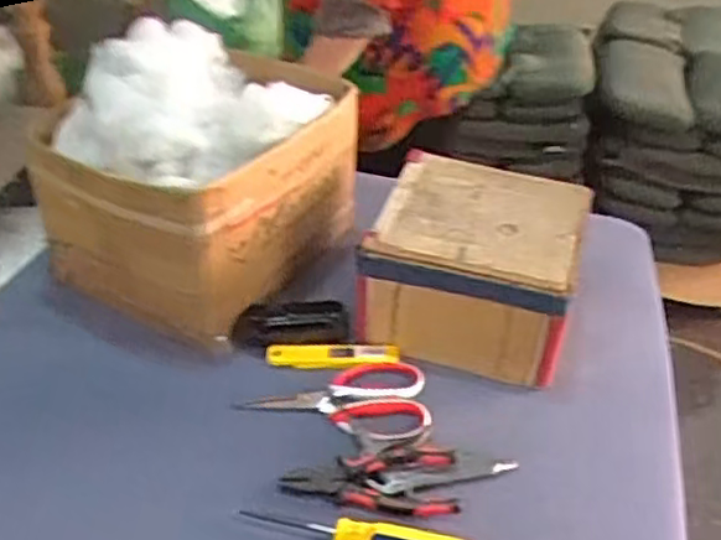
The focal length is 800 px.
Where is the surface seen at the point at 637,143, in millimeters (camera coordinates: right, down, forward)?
(703, -322, 2012)

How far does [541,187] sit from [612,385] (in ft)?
0.756

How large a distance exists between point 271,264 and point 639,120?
4.700 ft

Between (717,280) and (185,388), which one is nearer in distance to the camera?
(185,388)

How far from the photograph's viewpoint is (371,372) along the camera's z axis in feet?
2.674

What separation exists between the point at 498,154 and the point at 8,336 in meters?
1.436

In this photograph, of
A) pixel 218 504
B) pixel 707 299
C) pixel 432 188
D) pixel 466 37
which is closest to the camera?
pixel 218 504

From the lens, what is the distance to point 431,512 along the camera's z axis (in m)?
0.678

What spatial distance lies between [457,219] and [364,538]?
34.4cm

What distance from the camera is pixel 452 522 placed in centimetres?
67.1

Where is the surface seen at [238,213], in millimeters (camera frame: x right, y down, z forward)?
(-121, -56, 791)

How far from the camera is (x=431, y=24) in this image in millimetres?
1096

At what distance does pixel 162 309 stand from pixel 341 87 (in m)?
0.329

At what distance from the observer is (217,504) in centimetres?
68.0

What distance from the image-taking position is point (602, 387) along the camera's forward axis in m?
0.817

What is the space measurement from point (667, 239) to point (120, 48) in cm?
156.6

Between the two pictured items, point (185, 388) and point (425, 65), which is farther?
point (425, 65)

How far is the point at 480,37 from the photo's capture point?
1.295 meters

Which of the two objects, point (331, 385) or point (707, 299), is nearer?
point (331, 385)

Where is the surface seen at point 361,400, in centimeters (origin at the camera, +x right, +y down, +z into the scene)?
(0.1, 12.8, 78.3)

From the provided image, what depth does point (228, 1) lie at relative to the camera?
2324 mm

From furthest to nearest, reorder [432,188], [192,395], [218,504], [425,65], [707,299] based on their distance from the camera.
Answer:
[707,299]
[425,65]
[432,188]
[192,395]
[218,504]

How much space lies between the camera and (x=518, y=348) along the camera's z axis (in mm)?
787
